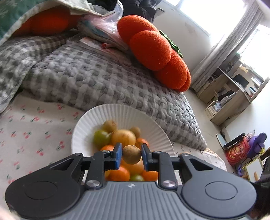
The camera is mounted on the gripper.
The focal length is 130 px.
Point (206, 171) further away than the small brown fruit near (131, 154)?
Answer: no
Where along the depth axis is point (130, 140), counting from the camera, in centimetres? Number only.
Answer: 22.3
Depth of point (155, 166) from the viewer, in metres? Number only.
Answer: 0.097
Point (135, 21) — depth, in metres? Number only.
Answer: 0.333
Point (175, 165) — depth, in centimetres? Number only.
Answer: 9.1
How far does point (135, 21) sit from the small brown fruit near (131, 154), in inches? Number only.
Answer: 15.0
